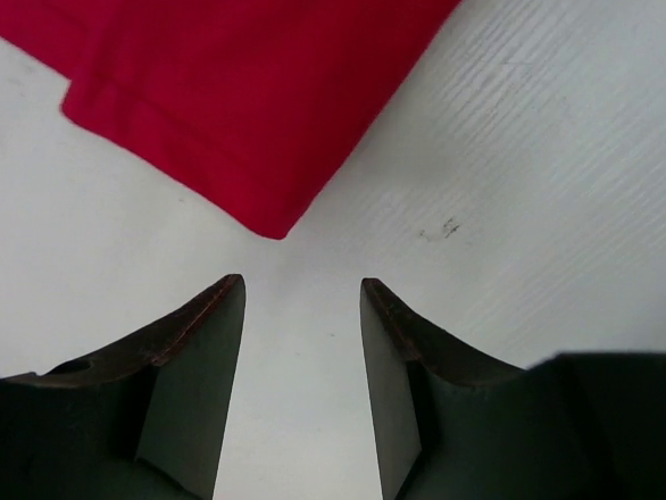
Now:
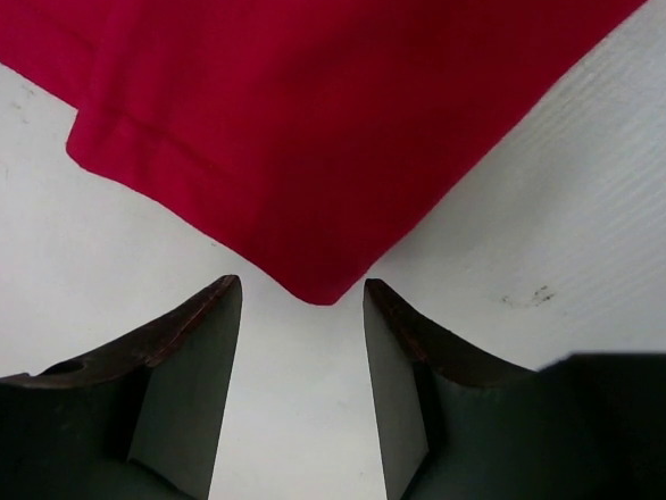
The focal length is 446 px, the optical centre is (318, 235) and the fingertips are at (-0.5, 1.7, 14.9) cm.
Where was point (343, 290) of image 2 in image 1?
[291, 225]
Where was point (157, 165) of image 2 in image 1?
[136, 122]
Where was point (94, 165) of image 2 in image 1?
[85, 122]
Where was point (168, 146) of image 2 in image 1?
[146, 106]
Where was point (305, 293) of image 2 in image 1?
[261, 230]
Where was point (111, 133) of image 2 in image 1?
[99, 96]
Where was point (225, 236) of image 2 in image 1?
[196, 185]
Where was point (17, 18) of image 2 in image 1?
[23, 4]
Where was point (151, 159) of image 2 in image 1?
[131, 117]
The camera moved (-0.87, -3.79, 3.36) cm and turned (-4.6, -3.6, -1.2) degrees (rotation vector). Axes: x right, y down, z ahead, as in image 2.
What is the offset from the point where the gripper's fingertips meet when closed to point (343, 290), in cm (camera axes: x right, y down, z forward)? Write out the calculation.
Same point in image 1: (291, 225)
Lens distortion: small
Corrected for the turn = (291, 225) rotated by (4.6, 3.6, 1.2) degrees = (320, 189)
Disparity in y = 189 - 290 = -101 px
Pixels from centre = 189 - 235 = -46 px
Depth = (focal length * move down - pixels from centre * move ahead) / disparity = (446 * (-3.79) - (-46) * 3.36) / (-101) = (-1690.34 - (-154.56)) / (-101) = -1535.78 / (-101) = 15.2 cm
Right of the camera = (x - centre x) * depth / focal length = (343 - 318) * 15.2 / 446 = 0.9 cm
Down from the camera = (y - centre y) * depth / focal length = (290 - 235) * 15.2 / 446 = 1.9 cm
Offset = (right, down, depth) - fingertips = (0.9, 1.9, 15.2) - (-0.5, 1.7, 14.9) = (1.4, 0.2, 0.3) cm
Between the fingers? yes
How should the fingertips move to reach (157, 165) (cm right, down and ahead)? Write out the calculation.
Same point in image 1: (136, 122)
Lens distortion: small
Corrected for the turn = (136, 122) rotated by (4.6, 3.6, 1.2) degrees = (167, 83)
Disparity in y = 83 - 165 = -82 px
Pixels from centre = 83 - 235 = -152 px
Depth = (focal length * move down - pixels from centre * move ahead) / disparity = (446 * (-3.79) - (-152) * 3.36) / (-82) = (-1690.34 - (-510.72)) / (-82) = -1179.62 / (-82) = 14.4 cm
Right of the camera = (x - centre x) * depth / focal length = (157 - 318) * 14.4 / 446 = -5.2 cm
Down from the camera = (y - centre y) * depth / focal length = (165 - 235) * 14.4 / 446 = -2.3 cm
Offset = (right, down, depth) - fingertips = (-5.2, -2.3, 14.4) - (-0.5, 1.7, 14.9) = (-4.7, -4.0, -0.5) cm
Between the fingers? no
